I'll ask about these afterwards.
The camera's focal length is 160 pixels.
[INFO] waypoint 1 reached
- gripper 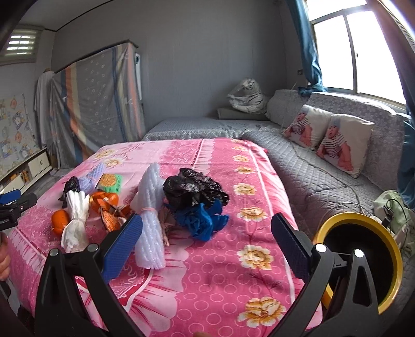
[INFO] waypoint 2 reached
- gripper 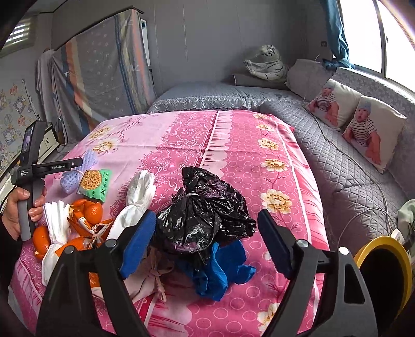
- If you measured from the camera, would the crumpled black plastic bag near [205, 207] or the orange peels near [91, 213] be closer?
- The crumpled black plastic bag.
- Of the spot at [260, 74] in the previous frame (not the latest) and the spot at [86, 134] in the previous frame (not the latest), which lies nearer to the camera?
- The spot at [86, 134] in the previous frame (not the latest).
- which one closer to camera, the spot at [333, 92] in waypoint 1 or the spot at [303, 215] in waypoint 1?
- The spot at [303, 215] in waypoint 1.
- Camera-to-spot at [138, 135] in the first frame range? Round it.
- 6 feet.
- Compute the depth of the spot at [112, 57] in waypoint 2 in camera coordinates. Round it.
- 4 feet.
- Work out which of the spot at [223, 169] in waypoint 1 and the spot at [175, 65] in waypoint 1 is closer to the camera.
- The spot at [223, 169] in waypoint 1.
